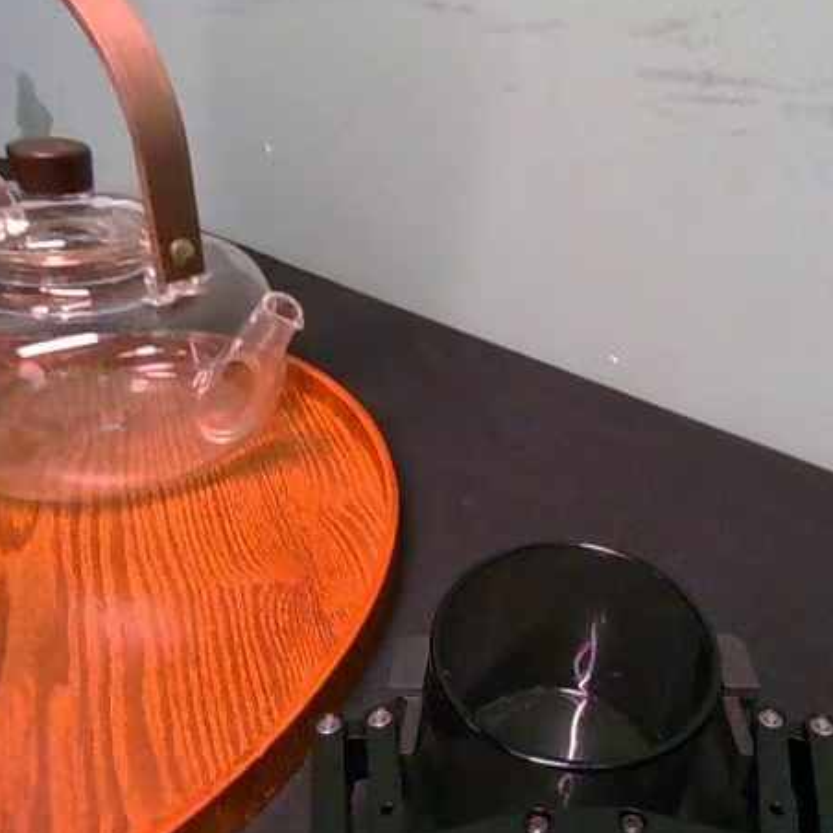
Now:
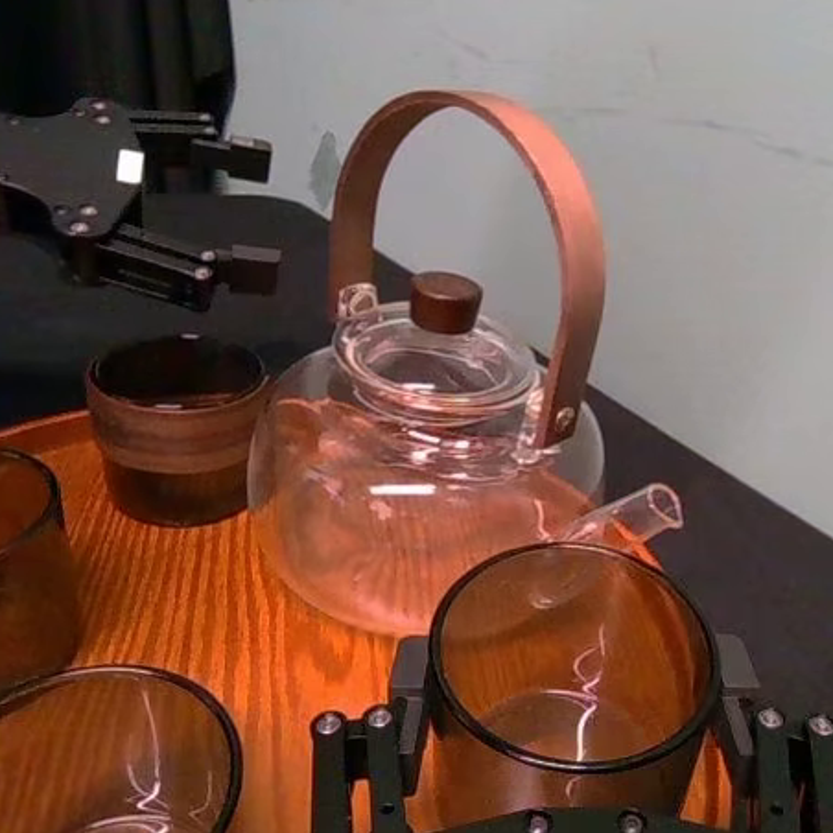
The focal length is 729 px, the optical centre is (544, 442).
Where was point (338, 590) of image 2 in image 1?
[2, 465]
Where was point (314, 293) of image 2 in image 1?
hidden
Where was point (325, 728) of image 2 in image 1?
on the gripper
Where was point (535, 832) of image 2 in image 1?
on the gripper
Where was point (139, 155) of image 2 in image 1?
out of view
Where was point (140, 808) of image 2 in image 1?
out of view
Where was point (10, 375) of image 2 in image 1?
out of view
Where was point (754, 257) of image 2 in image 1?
[430, 115]
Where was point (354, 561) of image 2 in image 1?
[9, 430]
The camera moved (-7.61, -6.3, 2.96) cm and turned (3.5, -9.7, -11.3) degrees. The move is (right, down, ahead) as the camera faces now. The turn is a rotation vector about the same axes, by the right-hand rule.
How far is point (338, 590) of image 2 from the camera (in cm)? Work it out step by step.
Same point in image 1: (2, 465)
Lens distortion: small
With the camera's turn undone = (2, 465) rotated by (-3.5, 9.7, 11.3) degrees = (174, 420)
Shift in y = 420 - 590 = -170 px
Pixels from centre = 420 - 442 = -22 px
Depth = (focal length · move down - pixels from centre · move ahead) / shift = (729 · (-6.3) - (-22) · 2.96) / (-170) = (-4592.7 - (-65.12)) / (-170) = -4527.58 / (-170) = 26.6 cm
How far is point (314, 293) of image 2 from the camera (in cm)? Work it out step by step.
Same point in image 1: hidden, so can't triangulate
Depth by eye ≈ 57.5 cm
